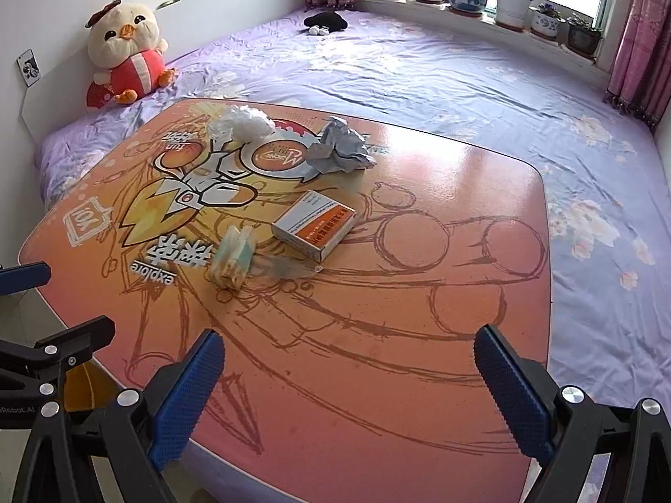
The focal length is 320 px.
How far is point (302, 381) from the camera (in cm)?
18.6
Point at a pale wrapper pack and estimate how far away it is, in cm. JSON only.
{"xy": [233, 257], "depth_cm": 22.0}
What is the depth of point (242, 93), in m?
0.971
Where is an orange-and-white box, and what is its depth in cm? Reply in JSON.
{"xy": [315, 226], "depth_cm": 24.7}
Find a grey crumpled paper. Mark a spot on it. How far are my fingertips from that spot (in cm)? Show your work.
Where the fingertips would meet: at (354, 330), depth: about 12.9 cm
Grey crumpled paper: at (339, 148), depth: about 29.7 cm
Ahead = object depth - fingertip depth = 29.7 - 12.9 = 16.8 cm
Right of the fingertips: about -1.3 cm
Down from the fingertips: about -12.5 cm
Distance = sqrt(ahead^2 + right^2 + down^2) = sqrt(16.8^2 + (-1.3)^2 + (-12.5)^2) = 21.0 cm
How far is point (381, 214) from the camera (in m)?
0.280
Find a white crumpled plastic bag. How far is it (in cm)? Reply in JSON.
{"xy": [243, 124], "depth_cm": 33.1}
